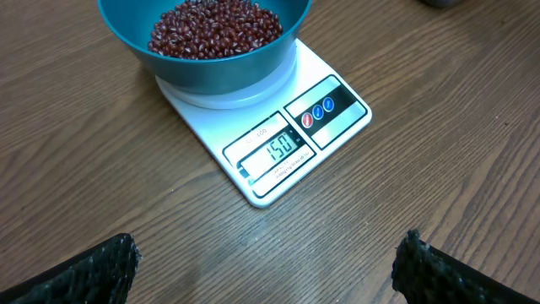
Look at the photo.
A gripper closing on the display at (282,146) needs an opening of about 21 millimeters.
